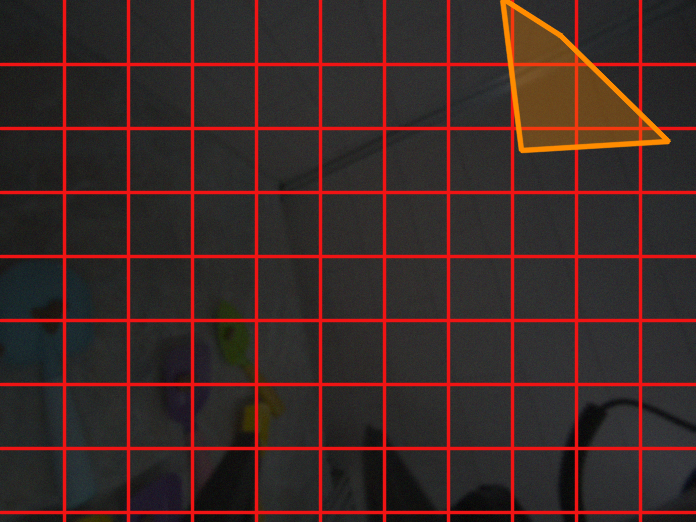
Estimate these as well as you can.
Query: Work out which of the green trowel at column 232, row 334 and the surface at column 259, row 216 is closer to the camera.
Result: The green trowel at column 232, row 334
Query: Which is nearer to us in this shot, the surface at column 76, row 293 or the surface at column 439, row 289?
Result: The surface at column 76, row 293
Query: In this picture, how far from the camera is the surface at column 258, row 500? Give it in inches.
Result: Approximately 16.0 in
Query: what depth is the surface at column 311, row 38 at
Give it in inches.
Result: Approximately 18.3 in
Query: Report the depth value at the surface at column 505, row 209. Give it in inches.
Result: Approximately 26.1 in
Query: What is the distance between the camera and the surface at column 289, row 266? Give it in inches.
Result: Approximately 26.7 in
